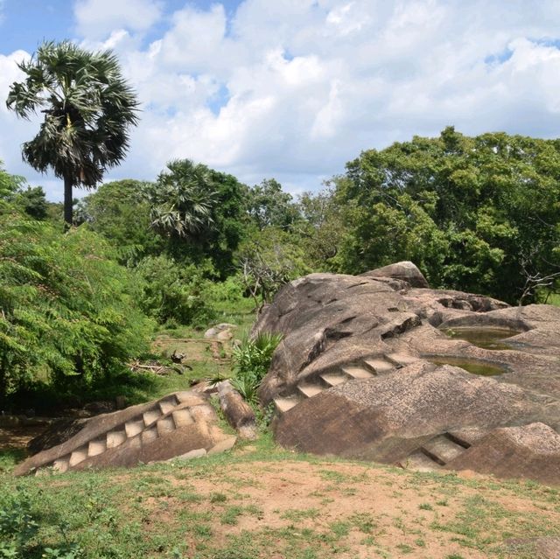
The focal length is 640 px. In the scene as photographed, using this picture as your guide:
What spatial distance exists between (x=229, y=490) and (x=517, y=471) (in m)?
3.71

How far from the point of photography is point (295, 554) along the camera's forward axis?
18.9 ft

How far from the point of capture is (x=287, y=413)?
11055 mm

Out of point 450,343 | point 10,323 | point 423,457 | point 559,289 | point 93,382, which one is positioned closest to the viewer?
point 423,457

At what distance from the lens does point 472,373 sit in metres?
11.3

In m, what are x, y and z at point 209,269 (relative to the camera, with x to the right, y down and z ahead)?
(-3.85, -0.57, 35.00)

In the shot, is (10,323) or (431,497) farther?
(10,323)

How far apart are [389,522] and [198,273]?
25.2 meters

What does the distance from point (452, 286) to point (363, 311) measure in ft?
47.5

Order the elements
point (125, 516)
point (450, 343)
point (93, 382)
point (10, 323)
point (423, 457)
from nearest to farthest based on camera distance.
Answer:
point (125, 516), point (423, 457), point (10, 323), point (450, 343), point (93, 382)

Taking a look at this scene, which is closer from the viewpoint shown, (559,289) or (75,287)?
(75,287)

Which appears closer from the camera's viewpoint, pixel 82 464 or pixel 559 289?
pixel 82 464

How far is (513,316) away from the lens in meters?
15.3

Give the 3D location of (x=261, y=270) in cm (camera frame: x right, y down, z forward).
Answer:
(-93, -43, 3181)

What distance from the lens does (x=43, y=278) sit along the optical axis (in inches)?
464

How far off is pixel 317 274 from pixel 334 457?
932cm

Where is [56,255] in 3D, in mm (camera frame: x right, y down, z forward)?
(-4272, -468, 12250)

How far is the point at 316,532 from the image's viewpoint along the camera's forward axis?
20.3 feet

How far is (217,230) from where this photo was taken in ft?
130

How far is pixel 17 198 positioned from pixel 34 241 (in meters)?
1.85

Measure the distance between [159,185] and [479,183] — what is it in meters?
17.7

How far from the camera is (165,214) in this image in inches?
1341

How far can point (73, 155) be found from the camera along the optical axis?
25750mm
